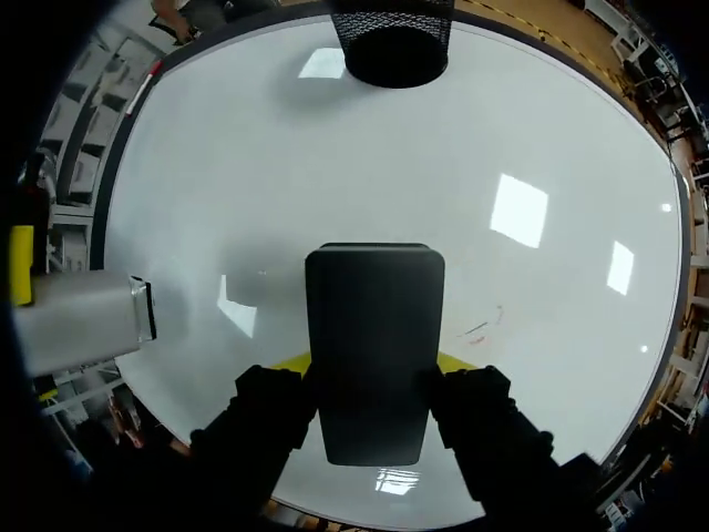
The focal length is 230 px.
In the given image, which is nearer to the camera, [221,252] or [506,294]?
[506,294]

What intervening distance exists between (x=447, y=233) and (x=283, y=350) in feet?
0.447

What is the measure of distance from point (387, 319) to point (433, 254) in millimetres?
28

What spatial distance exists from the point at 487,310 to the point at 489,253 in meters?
0.036

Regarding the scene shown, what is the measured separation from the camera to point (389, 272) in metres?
0.080

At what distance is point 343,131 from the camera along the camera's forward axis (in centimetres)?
13.9

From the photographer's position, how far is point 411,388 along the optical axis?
3.30 inches

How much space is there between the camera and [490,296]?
0.131 m

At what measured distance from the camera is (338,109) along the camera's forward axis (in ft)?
0.455

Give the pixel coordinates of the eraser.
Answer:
(376,345)

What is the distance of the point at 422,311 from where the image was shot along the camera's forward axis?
3.19 inches

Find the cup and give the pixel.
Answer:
[393, 38]

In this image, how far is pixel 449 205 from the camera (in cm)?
13.2

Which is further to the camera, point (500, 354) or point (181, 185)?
point (181, 185)

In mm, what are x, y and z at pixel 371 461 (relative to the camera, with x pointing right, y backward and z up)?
(2, -86, -97)

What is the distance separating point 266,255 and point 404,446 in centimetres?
14.3

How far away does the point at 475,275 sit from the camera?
0.132 meters

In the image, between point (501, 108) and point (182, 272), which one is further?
point (182, 272)

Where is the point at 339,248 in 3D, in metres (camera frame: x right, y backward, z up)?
(-0.010, -0.080, 0.006)
